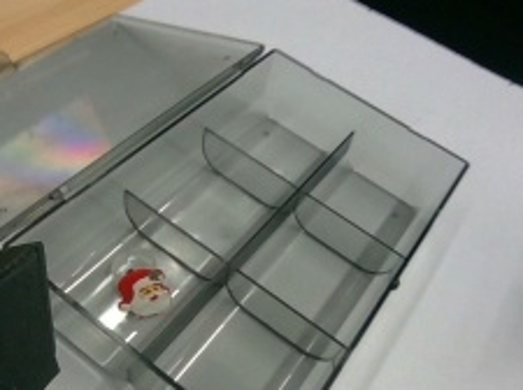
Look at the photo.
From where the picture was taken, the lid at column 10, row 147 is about 26.3 cm away.
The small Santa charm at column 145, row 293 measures 2.0 cm across.
